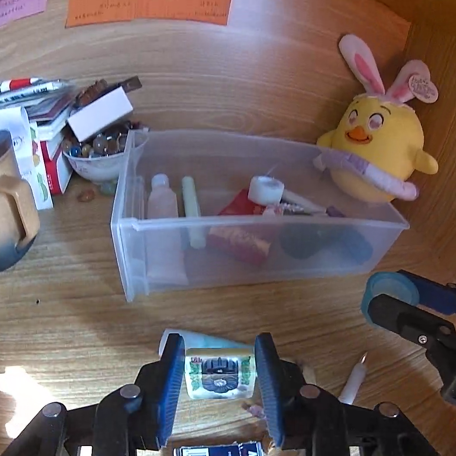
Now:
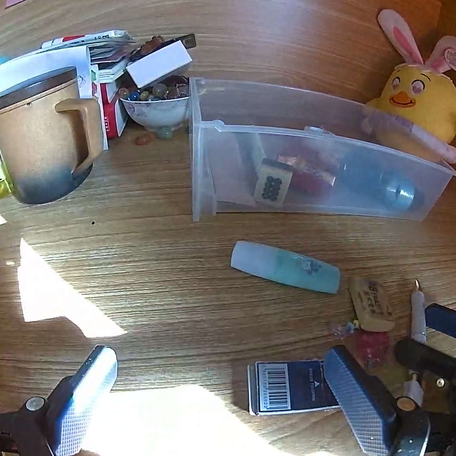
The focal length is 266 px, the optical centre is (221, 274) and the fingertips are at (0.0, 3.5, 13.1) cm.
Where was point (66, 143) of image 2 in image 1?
[7, 220]
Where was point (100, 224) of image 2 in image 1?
[43, 304]
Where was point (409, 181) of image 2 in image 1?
[353, 241]
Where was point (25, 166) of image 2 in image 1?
out of view
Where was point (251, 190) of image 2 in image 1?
[181, 272]
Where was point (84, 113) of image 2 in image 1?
[16, 198]
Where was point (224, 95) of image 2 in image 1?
[165, 151]
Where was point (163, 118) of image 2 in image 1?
[105, 174]
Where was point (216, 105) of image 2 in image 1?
[157, 161]
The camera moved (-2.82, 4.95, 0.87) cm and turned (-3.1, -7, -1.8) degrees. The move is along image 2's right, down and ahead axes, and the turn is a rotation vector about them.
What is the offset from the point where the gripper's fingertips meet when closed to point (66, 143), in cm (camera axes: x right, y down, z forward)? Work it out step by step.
Match in image 1: (7, 220)
Lens distortion: too large to triangulate
Estimated depth ≈ 17.8 cm
Right of the camera ≈ -13.1 cm
Down from the camera ≈ -11.0 cm
From the fingertips = (right, down, depth) − fingertips = (-13.1, -11.0, 17.8) − (0.0, 3.5, 13.1) = (-13.1, -14.5, 4.7) cm
Between the fingers? no
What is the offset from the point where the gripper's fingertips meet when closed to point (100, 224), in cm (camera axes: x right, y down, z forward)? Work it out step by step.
Match in image 1: (43, 304)
Lens distortion: too large to triangulate
Estimated depth ≈ 19.3 cm
Right of the camera ≈ -9.6 cm
Down from the camera ≈ -3.9 cm
From the fingertips = (right, down, depth) − fingertips = (-9.6, -3.9, 19.3) − (0.0, 3.5, 13.1) = (-9.6, -7.4, 6.2) cm
Between the fingers? no
